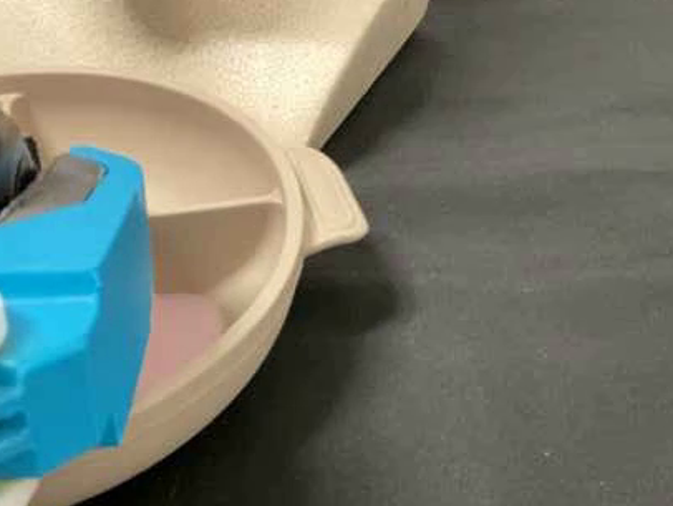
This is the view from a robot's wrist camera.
Compare the depth of the point at [231, 65] and the point at [208, 267]; which is closer to the camera? Answer: The point at [208, 267]
Compare the depth of the point at [595, 435] and the point at [118, 38]; which is closer to the camera? Answer: The point at [595, 435]
From where this photo was taken, how far away is the point at [231, 55], in centimeters? Answer: 28.4 cm
Range to the point at [387, 241], in centimeters? Answer: 26.7 cm
camera to the point at [25, 53] distance pls
Measure in centimeters. Answer: 30.6 cm
Distance between the point at [231, 55] and the point at [387, 241] please
Measure in centimeters. Answer: 9.5 cm
